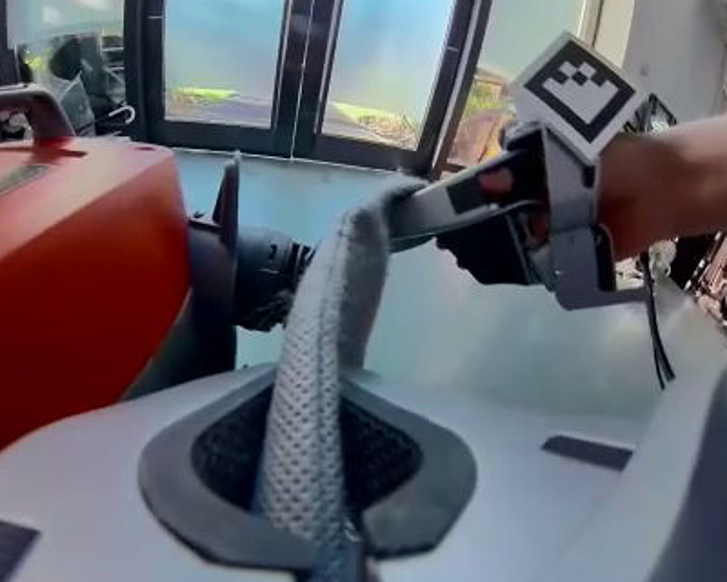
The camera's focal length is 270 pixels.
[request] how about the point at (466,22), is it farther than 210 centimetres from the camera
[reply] no
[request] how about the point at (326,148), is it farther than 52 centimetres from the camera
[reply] yes
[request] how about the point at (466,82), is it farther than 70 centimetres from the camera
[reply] yes
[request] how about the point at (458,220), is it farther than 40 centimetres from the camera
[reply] no
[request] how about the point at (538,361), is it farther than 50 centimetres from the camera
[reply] yes
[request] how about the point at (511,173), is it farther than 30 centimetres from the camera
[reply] no
